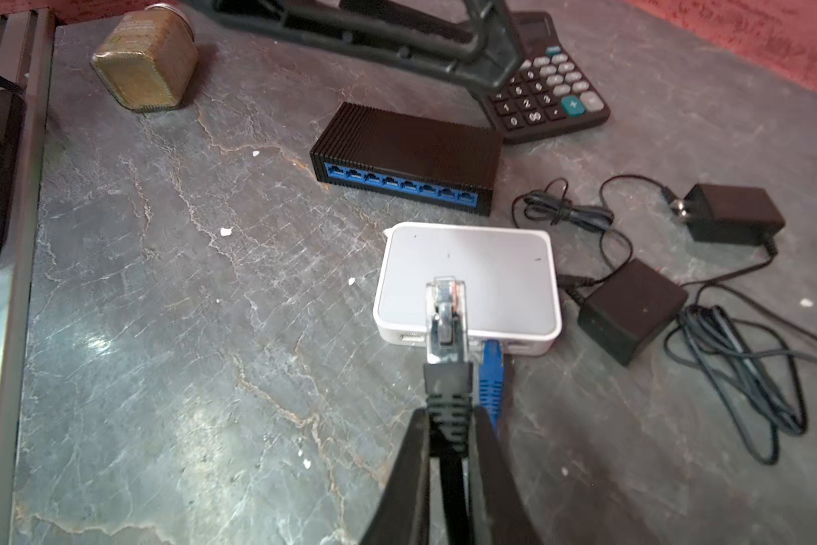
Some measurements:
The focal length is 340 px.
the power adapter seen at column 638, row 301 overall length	5.3 cm
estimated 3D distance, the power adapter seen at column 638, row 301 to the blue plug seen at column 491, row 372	9.2 cm
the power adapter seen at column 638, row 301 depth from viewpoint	19.0 cm
